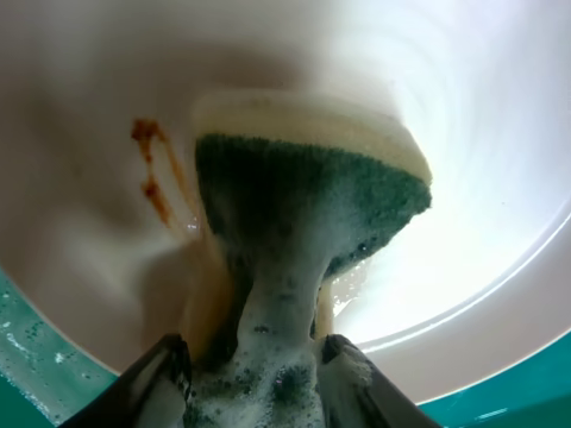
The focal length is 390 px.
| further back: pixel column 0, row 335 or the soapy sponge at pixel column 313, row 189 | pixel column 0, row 335 |
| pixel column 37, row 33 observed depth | 0.085 metres |
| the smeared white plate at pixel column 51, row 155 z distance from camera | 0.098 metres |
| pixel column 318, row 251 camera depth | 0.086 metres |
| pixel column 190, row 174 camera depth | 0.106 metres |
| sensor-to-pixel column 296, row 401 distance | 0.098 metres |
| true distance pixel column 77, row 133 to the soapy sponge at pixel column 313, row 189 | 0.065 metres |
